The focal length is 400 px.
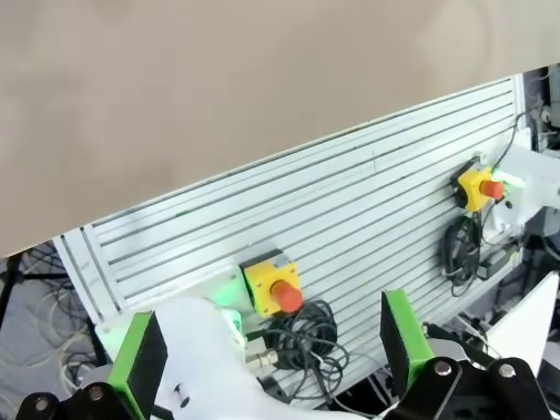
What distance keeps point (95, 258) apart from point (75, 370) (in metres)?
1.09

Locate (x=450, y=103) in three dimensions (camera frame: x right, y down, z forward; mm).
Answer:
(349, -214, 749)

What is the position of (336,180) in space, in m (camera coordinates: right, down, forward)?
(0.095, -0.050, 0.670)

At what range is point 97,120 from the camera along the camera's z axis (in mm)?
351

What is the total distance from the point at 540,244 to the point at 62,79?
2931 millimetres

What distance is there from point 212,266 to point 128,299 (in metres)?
0.14

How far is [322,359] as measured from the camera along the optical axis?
2.416 feet

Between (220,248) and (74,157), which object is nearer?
(74,157)

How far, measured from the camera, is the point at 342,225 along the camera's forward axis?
703mm

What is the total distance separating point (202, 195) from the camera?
22.42 inches

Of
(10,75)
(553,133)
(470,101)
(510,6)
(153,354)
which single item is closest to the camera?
(153,354)

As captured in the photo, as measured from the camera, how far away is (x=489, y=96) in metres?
0.80

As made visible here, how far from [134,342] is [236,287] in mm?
513

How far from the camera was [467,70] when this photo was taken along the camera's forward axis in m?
0.56

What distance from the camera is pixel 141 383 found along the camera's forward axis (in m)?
0.11

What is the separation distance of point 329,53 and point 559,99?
96.82 inches

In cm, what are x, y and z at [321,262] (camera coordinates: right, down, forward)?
(7.3, 9.2, 70.6)

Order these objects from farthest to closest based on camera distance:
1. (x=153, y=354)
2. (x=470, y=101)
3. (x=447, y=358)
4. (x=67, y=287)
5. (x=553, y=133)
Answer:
(x=553, y=133), (x=67, y=287), (x=470, y=101), (x=153, y=354), (x=447, y=358)

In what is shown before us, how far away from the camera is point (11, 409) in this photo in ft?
4.00

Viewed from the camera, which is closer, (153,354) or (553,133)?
(153,354)

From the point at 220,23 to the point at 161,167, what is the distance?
160 mm

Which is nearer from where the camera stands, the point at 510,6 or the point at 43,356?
the point at 510,6

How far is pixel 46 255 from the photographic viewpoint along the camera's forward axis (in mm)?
1115
